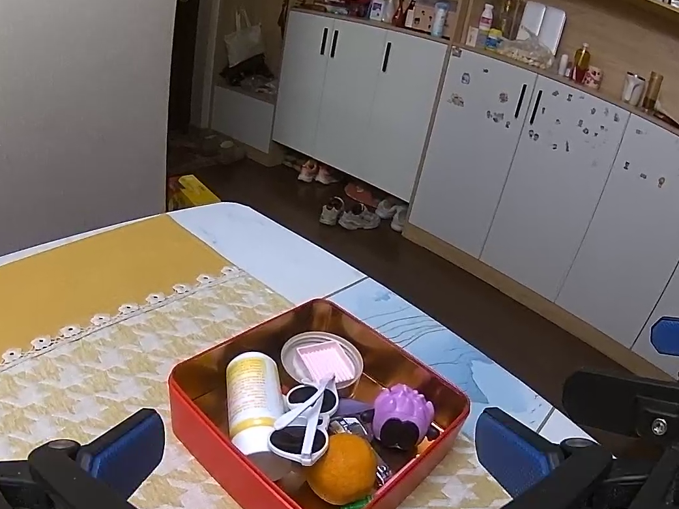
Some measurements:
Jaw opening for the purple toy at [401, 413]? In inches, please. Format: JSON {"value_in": 1.9}
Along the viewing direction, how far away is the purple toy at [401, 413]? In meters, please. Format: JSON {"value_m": 0.380}
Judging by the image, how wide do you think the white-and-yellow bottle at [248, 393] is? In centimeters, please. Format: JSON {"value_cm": 4.7}
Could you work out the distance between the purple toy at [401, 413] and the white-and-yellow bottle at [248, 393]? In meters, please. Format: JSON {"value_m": 0.122}
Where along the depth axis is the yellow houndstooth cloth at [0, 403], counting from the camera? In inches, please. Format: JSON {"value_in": 14.3}
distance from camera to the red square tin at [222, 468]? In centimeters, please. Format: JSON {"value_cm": 33.7}
